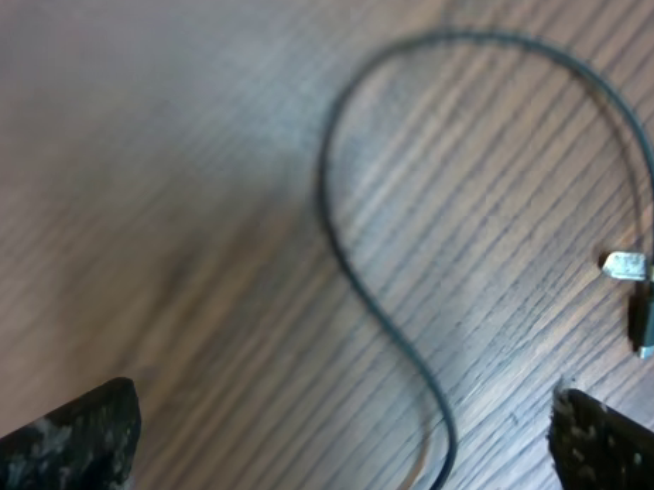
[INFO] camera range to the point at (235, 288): 6.6 in
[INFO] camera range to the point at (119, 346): 6.5 in
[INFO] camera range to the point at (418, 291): 6.8 in
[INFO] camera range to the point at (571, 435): 3.3 in
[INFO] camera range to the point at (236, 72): 6.3 in
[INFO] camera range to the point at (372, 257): 6.7 in
